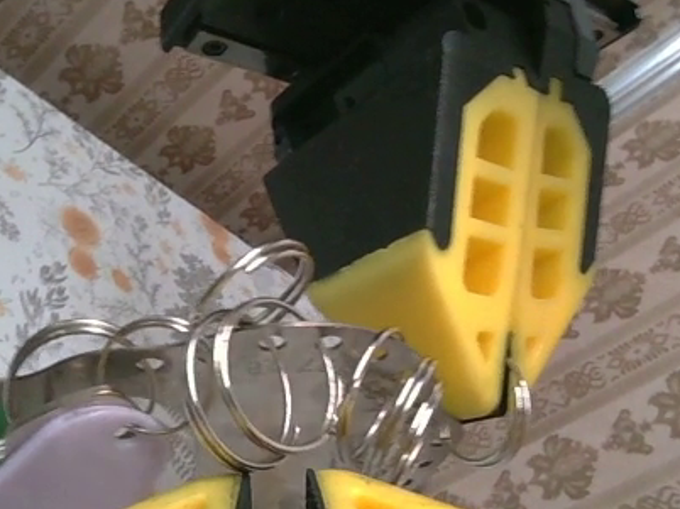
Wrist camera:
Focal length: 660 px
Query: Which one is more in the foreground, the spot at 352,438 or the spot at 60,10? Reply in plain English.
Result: The spot at 352,438, it seems.
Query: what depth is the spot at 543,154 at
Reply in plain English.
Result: I'd say 140 mm.
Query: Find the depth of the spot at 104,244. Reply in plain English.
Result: 534 mm, roughly.
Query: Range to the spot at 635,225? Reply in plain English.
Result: Around 774 mm.
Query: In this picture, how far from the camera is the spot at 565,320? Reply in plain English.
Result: Around 139 mm.
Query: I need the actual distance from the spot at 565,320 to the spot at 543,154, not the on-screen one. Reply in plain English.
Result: Roughly 34 mm.
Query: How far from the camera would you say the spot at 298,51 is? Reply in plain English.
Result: It's 147 mm away.
